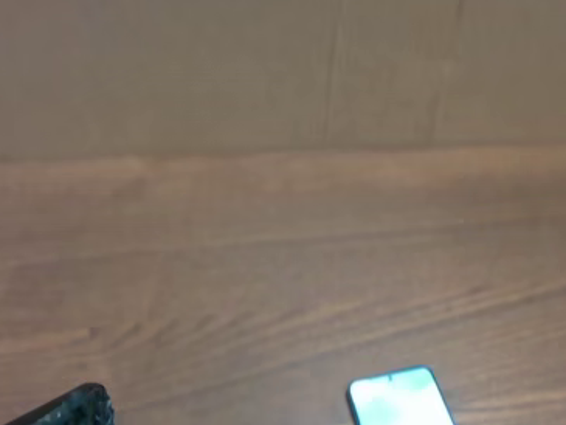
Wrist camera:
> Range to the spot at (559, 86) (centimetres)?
64.4 centimeters, roughly.
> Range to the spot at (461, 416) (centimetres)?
38.7 centimeters, roughly.
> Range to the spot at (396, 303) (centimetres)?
47.7 centimeters, roughly.
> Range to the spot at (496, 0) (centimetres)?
56.7 centimeters, roughly.
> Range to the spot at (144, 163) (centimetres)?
63.7 centimeters, roughly.
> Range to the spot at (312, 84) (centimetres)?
61.5 centimeters, roughly.
